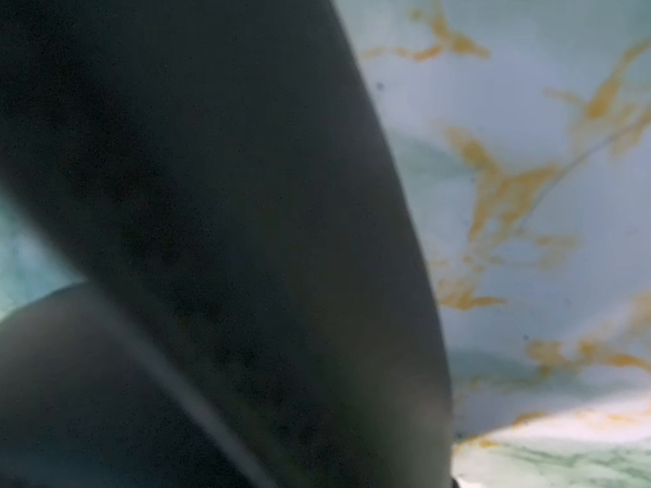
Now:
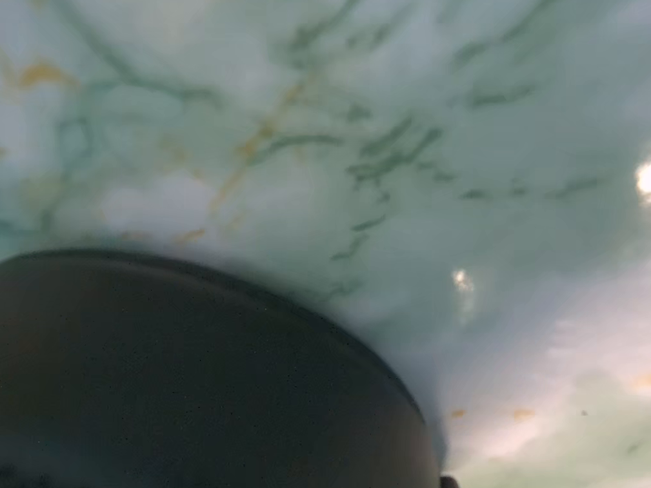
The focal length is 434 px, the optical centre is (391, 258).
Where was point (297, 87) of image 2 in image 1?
out of view
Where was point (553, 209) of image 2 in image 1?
out of view
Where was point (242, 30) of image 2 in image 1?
out of view
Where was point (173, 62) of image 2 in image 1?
out of view
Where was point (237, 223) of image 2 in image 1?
out of view
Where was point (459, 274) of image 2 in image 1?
out of view
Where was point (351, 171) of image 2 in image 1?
out of view
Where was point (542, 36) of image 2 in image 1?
out of view
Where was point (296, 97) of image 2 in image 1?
out of view
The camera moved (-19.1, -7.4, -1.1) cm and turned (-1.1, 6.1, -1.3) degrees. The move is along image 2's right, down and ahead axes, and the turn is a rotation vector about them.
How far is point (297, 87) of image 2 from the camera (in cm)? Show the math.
Match in image 1: out of view, so can't triangulate
Depth ≈ 5.5 cm
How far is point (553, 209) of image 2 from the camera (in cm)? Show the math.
Match in image 1: out of view, so can't triangulate
Depth ≈ 5.9 cm
